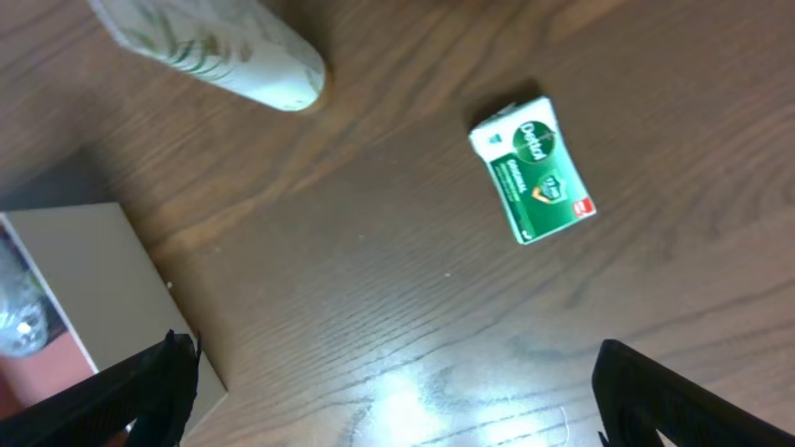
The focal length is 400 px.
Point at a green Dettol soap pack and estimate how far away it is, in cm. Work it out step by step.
Location: (517, 138)
Endpoints: (505, 110), (561, 229)
Size in pixels = √((561 − 505)² + (229 − 110)²) = 132 px
Real size ≈ 8.8 cm
Depth = focal length × real size ÷ size in pixels = 400 × 8.8 ÷ 132 = 26.7 cm
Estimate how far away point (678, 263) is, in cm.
29.1
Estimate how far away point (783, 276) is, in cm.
28.4
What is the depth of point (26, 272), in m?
0.246
